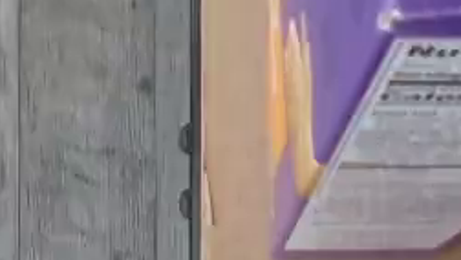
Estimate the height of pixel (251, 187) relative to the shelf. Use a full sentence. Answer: Measured up from the shelf, pixel (251, 187) is at 0.0cm.
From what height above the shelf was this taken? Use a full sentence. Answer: The camera is 31.5cm above the shelf.
